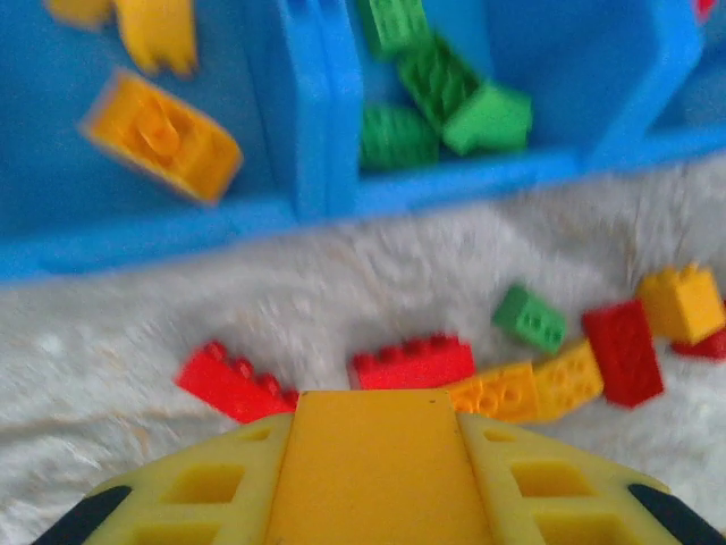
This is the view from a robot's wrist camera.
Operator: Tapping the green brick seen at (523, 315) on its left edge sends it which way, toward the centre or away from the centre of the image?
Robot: away from the centre
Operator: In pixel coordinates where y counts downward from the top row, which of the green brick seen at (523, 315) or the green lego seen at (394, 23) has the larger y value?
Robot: the green brick
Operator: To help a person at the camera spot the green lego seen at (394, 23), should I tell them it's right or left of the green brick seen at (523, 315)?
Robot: left
